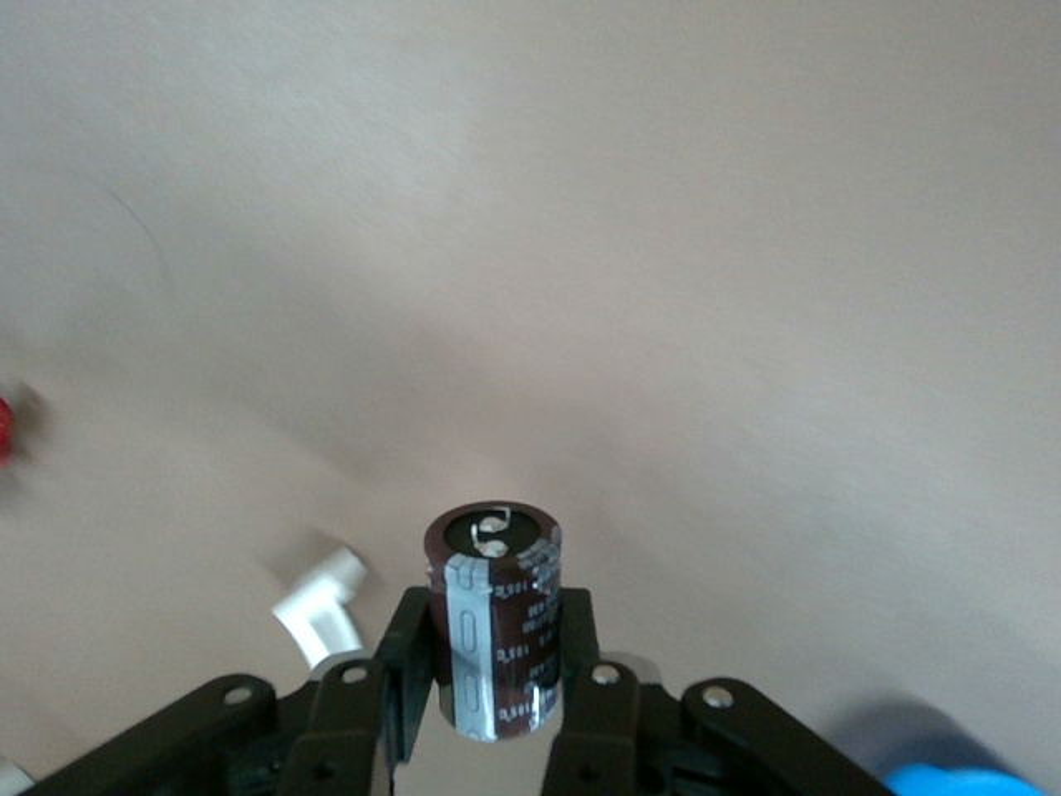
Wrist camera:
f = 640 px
The actual length of the capacitor at pixel (494, 548) is close to 5 centimetres.
The physical width of the capacitor at pixel (494, 548) comes out to 3 centimetres.
The range from the camera to the capacitor at pixel (494, 548) is 13 centimetres.
